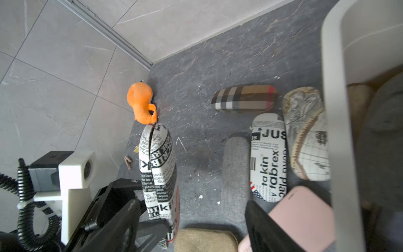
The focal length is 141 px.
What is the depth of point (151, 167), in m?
0.132
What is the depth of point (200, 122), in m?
0.440
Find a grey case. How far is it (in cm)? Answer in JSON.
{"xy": [236, 170], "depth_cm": 29.6}
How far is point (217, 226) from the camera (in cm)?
31.9
